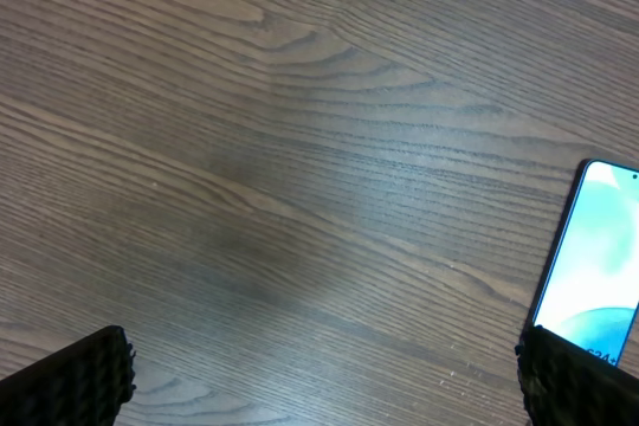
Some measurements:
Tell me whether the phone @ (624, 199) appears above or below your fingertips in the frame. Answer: Above
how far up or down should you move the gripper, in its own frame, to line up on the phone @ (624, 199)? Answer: Down: 4.3 cm
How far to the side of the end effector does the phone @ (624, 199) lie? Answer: Right: 22.9 cm
